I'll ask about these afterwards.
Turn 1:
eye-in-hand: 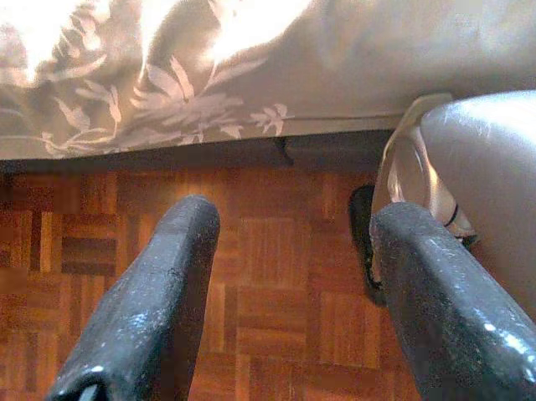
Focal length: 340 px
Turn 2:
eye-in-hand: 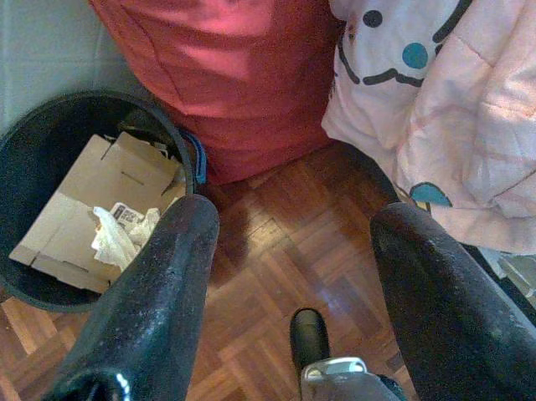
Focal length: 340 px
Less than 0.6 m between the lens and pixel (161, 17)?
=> Yes.
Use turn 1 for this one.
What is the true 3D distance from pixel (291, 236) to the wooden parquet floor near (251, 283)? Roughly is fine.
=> Approx. 0.13 m.
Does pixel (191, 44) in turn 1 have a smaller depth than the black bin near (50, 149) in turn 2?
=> Yes.
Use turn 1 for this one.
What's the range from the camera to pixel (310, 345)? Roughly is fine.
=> Approx. 0.66 m.
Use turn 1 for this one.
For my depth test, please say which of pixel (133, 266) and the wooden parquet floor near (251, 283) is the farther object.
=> The wooden parquet floor near (251, 283).
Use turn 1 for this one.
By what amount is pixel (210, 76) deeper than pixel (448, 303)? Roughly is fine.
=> Approx. 0.17 m.
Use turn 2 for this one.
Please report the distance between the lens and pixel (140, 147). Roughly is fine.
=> Approx. 0.54 m.
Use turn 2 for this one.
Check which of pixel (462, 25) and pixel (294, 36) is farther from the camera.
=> Pixel (294, 36).
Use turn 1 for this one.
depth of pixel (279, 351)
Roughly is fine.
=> Approx. 0.67 m.
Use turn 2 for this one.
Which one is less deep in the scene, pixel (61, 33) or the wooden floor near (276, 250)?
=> Pixel (61, 33).
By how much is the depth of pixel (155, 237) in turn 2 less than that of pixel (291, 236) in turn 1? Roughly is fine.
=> 0.59 m.
